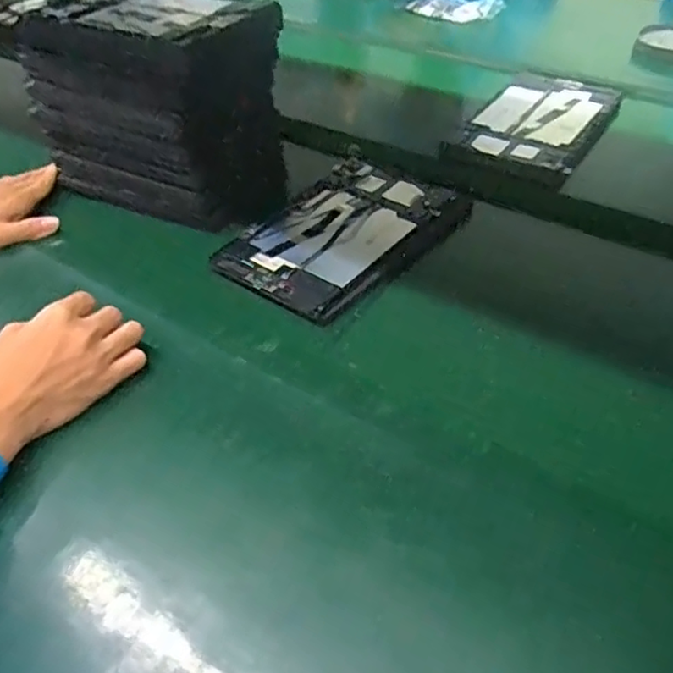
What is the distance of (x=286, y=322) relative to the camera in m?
0.55

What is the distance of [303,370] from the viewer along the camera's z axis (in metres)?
0.51

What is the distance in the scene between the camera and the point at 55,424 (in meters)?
0.48

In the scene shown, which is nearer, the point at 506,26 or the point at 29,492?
the point at 29,492

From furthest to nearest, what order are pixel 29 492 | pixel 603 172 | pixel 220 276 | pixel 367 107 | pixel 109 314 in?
pixel 367 107 → pixel 603 172 → pixel 220 276 → pixel 109 314 → pixel 29 492

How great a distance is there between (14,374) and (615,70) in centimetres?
123.0

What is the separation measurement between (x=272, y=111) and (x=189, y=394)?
35.6 centimetres

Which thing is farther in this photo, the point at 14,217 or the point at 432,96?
the point at 432,96

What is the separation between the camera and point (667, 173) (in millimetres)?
1069

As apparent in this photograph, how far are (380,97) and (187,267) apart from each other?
852 millimetres

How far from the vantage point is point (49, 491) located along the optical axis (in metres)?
0.45

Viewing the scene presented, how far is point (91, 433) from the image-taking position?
1.578ft

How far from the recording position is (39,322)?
18.98 inches

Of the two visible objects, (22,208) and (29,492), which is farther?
(22,208)

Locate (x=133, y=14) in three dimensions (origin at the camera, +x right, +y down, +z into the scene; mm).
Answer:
(-206, -326, 625)

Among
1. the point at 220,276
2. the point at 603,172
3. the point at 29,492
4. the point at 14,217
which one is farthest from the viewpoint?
the point at 603,172

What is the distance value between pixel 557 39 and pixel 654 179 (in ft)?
1.19

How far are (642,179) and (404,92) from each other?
52.0 centimetres

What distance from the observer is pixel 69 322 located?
1.601 ft

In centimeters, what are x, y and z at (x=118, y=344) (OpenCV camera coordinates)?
(-17.9, 0.6, 50.7)

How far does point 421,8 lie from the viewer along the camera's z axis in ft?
3.55

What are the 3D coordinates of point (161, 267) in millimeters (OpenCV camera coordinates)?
(-178, -70, 626)

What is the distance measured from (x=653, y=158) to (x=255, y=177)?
0.76 metres
